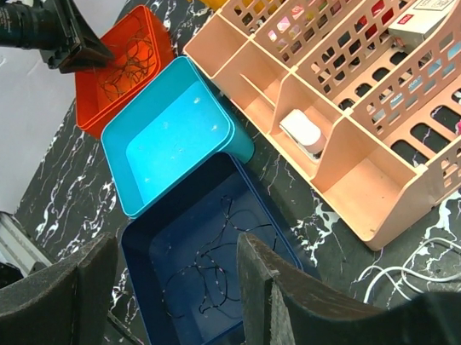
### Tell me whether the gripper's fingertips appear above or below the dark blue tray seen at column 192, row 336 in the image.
above

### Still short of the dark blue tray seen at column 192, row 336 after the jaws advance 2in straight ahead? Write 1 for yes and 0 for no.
1

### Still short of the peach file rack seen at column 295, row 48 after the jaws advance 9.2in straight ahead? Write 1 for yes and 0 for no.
1

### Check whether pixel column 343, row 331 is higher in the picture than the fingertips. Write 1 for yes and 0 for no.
0

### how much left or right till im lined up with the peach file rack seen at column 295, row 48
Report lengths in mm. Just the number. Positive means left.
-139

